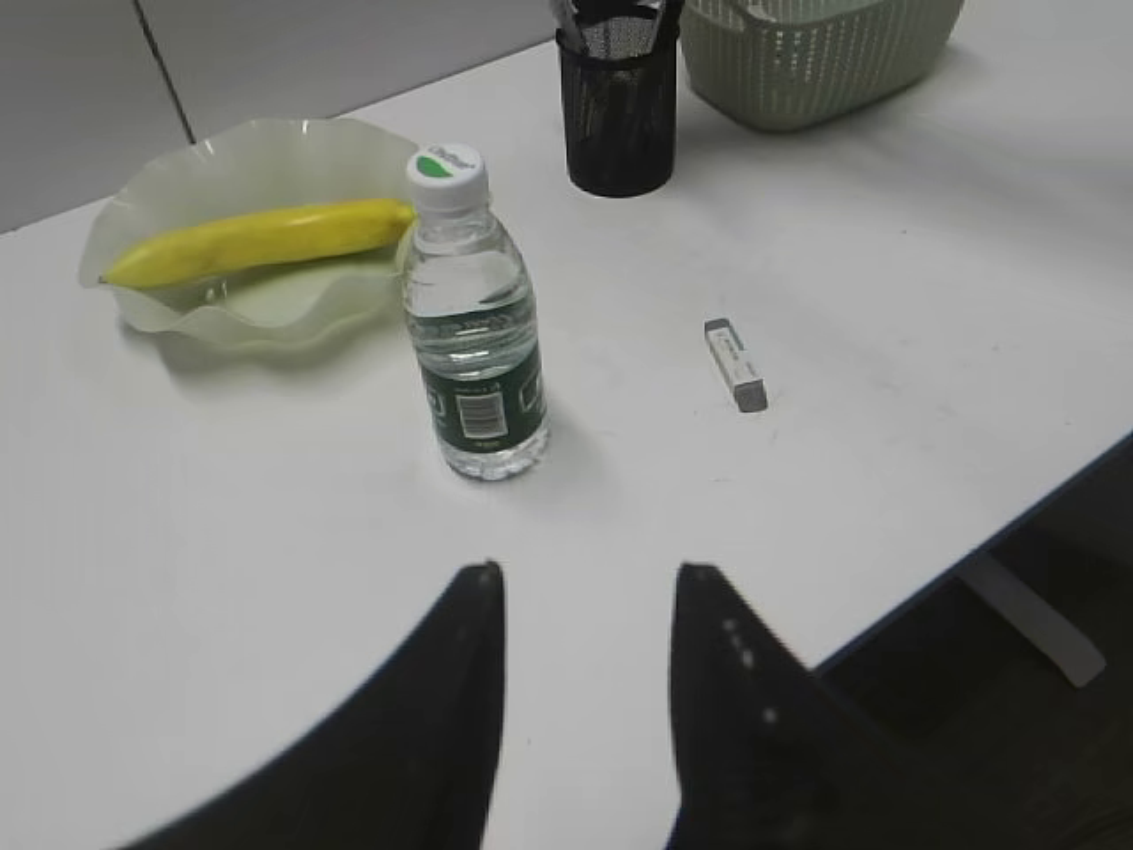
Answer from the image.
* **the bottle located at (470, 300) grip opening:** 5.6cm
* **the banana located at (292, 234) observed depth:** 54.4cm
* **the eraser located at (726, 346) compared to the bottle located at (470, 300), nearer:** the bottle
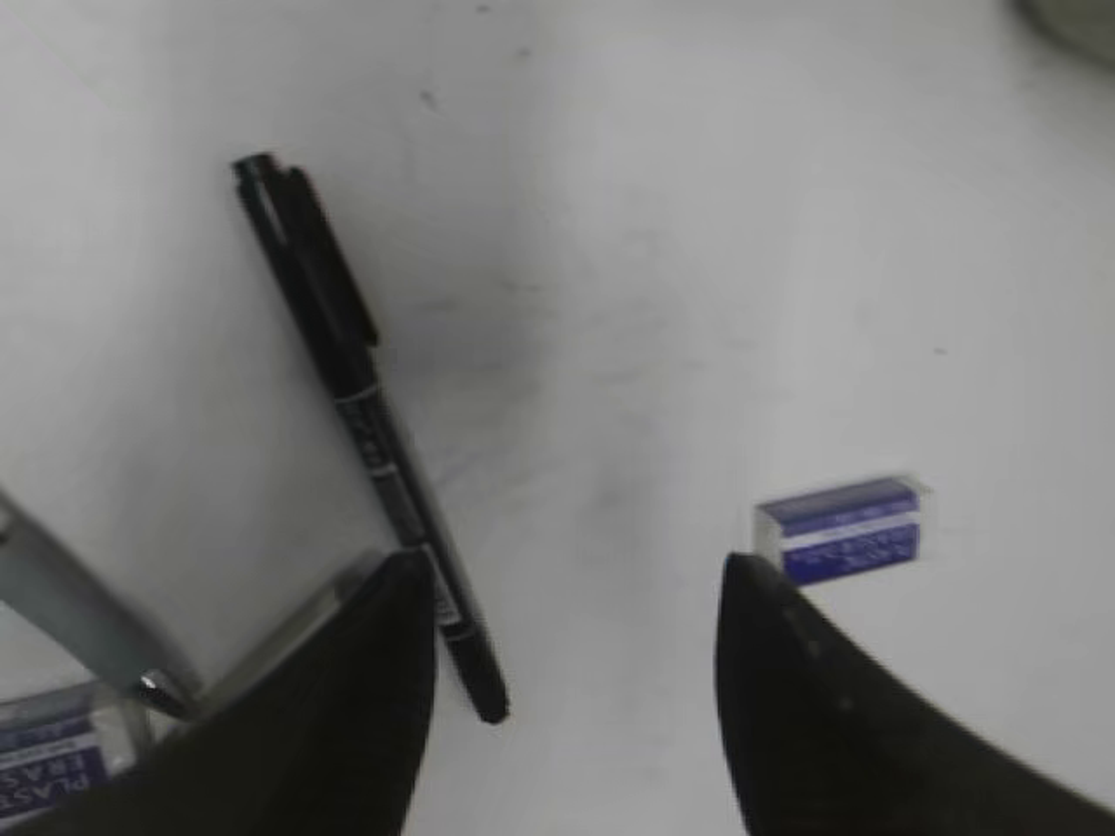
* **the eraser located at (849, 530) grip opening:** 2.3cm
* **the grey pen located at (47, 587) observed depth:** 16.6cm
